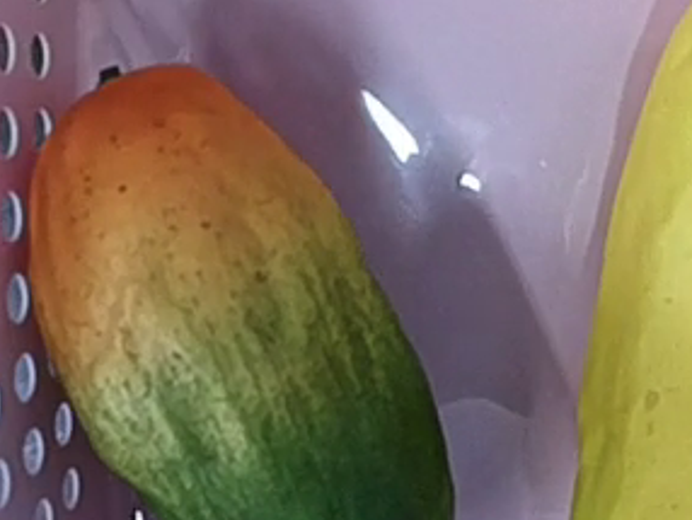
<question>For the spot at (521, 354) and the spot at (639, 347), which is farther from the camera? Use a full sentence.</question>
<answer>Ranking the spot at (521, 354) and the spot at (639, 347) by depth, the farther comes out as the spot at (521, 354).</answer>
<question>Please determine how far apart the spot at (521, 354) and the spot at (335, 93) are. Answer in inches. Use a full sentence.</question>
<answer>From the spot at (521, 354) to the spot at (335, 93) it is 2.8 inches.</answer>
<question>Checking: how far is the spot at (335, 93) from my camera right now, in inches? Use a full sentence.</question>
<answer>Along the camera's viewing axis, the spot at (335, 93) is 6.7 inches out.</answer>
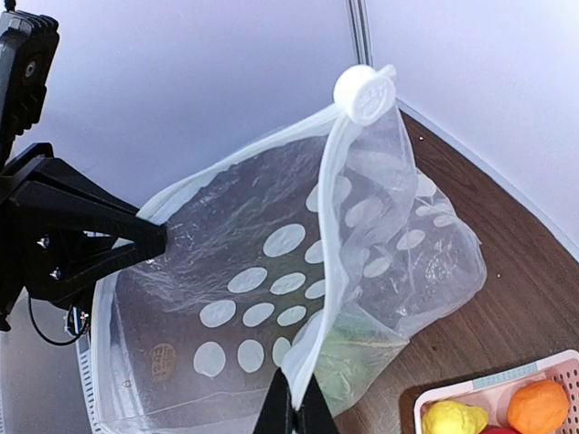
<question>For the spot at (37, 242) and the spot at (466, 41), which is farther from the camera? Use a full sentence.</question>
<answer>Ranking the spot at (37, 242) and the spot at (466, 41) by depth, the farther comes out as the spot at (466, 41).</answer>
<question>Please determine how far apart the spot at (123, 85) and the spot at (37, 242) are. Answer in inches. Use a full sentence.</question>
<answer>From the spot at (123, 85) to the spot at (37, 242) it is 18.6 inches.</answer>
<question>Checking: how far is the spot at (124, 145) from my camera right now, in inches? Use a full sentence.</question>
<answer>Along the camera's viewing axis, the spot at (124, 145) is 21.6 inches out.</answer>
